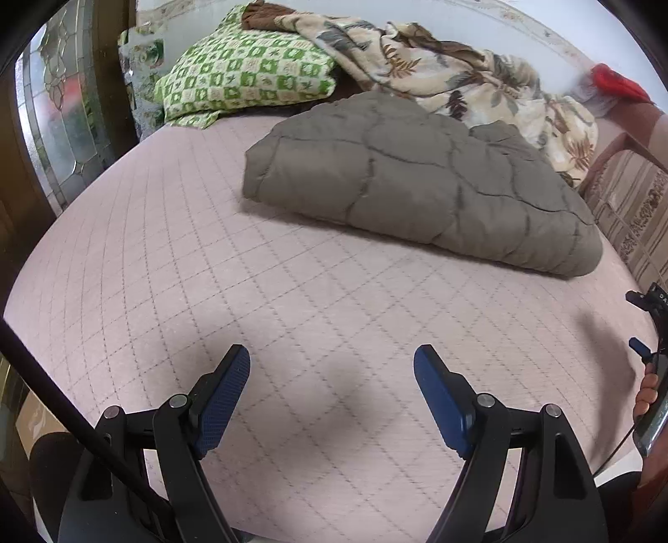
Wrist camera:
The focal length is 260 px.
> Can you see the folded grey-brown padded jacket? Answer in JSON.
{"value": true}
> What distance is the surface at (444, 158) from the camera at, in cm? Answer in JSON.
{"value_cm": 24.2}
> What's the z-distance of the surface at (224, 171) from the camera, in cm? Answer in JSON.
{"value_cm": 38.0}
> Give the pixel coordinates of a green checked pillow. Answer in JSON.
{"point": [246, 79]}
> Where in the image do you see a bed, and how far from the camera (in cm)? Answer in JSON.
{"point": [292, 293], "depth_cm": 23.3}
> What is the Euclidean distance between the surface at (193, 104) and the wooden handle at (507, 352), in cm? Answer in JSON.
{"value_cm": null}
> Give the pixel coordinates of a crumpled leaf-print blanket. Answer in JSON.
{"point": [460, 79]}
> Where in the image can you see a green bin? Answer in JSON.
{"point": null}
